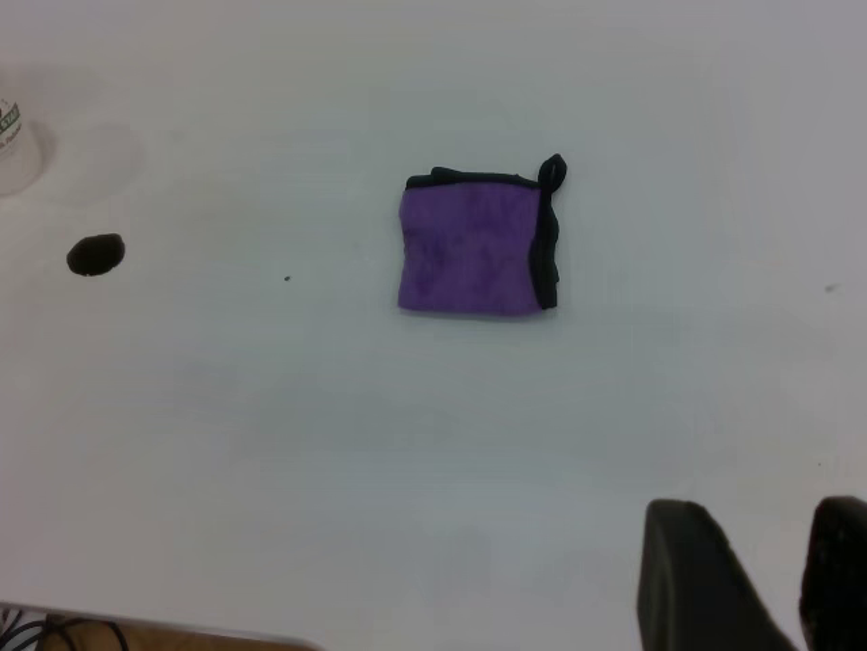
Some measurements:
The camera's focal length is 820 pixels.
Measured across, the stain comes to 4.4 centimetres.
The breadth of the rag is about 11.2 centimetres.
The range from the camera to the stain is 62.3 centimetres.
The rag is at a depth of 58.3 centimetres.
